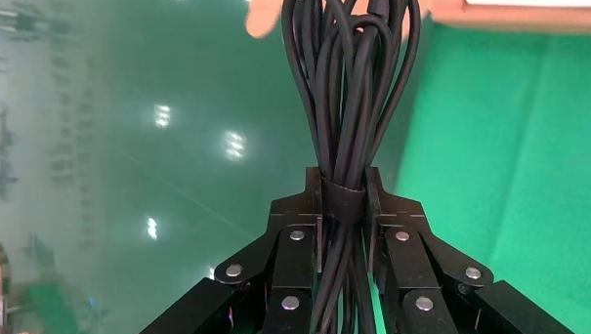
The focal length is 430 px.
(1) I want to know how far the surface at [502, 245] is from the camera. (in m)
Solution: 0.362 meters
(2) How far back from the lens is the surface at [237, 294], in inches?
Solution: 4.1 inches
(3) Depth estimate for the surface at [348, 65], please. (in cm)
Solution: 14.1 centimeters
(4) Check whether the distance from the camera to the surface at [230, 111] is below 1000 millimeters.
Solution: Yes
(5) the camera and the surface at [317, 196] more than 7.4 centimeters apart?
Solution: Yes
